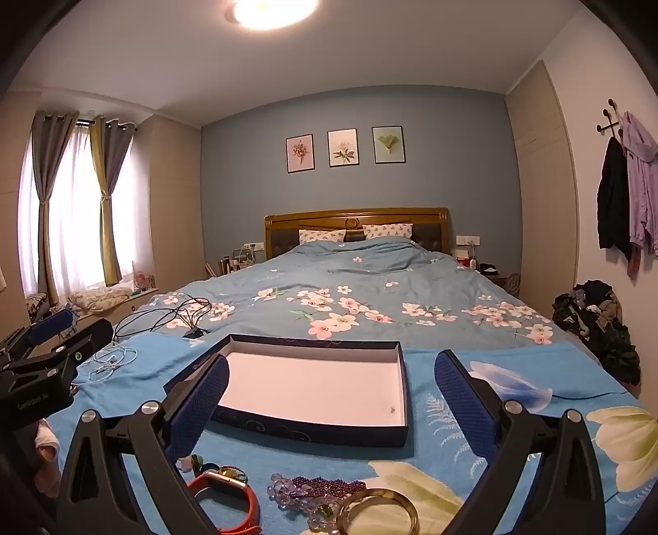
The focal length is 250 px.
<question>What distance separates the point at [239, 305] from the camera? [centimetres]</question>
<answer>Approx. 101.2 centimetres.</answer>
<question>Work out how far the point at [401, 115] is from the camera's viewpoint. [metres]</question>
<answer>Approx. 2.021 metres.</answer>
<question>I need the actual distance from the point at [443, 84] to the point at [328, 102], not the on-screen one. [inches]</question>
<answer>Approx. 49.0 inches.</answer>
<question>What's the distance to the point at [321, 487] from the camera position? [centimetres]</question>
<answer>Approx. 16.4 centimetres.</answer>
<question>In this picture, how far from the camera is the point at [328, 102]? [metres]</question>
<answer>Approx. 2.139 metres.</answer>
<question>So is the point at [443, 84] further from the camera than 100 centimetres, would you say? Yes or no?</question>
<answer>Yes.</answer>
